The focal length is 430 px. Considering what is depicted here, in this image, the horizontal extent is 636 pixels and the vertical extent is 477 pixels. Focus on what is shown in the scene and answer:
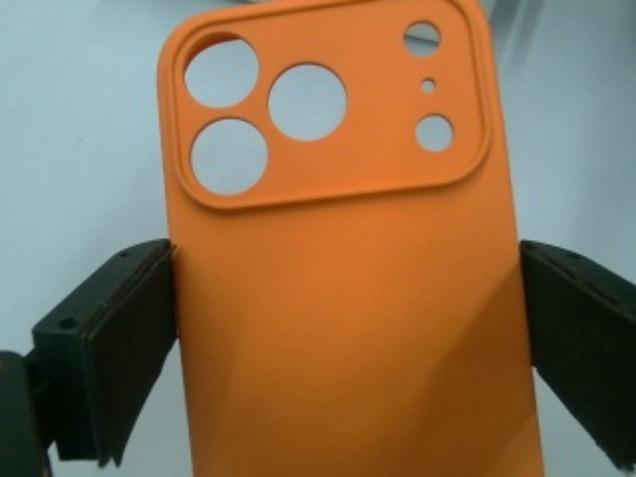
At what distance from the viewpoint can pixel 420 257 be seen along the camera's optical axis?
0.09 meters

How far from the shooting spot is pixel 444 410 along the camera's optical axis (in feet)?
0.28

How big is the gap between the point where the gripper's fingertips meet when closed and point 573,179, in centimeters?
16.2

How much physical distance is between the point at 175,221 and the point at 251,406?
40 millimetres

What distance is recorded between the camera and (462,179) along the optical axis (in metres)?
0.08

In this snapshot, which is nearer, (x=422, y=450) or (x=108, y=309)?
(x=108, y=309)

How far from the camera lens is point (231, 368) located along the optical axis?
0.09 m

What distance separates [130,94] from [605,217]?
0.26 metres

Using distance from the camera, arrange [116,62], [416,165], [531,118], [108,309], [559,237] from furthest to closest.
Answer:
[116,62], [531,118], [559,237], [416,165], [108,309]

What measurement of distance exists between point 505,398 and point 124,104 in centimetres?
25.3

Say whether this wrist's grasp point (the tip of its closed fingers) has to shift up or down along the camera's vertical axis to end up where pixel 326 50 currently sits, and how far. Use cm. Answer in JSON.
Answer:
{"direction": "up", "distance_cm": 4.5}

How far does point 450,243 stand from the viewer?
8.5 centimetres

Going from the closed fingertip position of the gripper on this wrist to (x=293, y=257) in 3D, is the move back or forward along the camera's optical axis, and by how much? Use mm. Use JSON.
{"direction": "back", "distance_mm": 29}

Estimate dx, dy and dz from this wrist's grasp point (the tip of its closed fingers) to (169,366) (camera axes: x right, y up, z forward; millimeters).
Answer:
(-68, -48, 68)

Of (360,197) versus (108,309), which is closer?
(108,309)

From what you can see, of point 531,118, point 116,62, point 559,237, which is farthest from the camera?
point 116,62

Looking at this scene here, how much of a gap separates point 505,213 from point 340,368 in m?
0.04

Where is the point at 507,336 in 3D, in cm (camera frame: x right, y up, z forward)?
(3.7, -1.9, 8.5)

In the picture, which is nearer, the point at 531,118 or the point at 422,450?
the point at 422,450

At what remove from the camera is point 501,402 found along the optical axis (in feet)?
0.28

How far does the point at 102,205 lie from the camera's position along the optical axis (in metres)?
0.22

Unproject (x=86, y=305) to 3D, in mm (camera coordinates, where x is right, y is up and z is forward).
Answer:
(-35, -10, 62)

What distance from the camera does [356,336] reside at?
85mm

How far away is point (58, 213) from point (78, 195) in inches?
0.54

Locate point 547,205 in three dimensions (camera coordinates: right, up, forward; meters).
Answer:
(0.109, 0.016, 0.210)

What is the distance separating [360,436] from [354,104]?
6.5 centimetres

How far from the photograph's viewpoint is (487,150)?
85 millimetres
